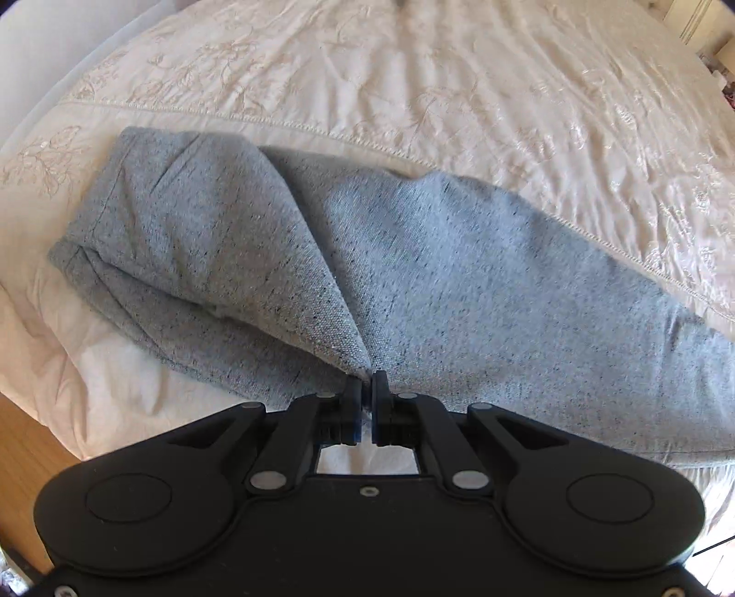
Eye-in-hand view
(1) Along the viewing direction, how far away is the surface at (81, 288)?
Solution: 23.0 centimeters
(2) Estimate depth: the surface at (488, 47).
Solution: 40.4 centimeters
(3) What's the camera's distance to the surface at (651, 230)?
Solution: 31.0 centimeters
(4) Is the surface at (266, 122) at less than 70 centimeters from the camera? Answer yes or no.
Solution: yes
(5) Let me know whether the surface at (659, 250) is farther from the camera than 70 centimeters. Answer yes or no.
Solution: no
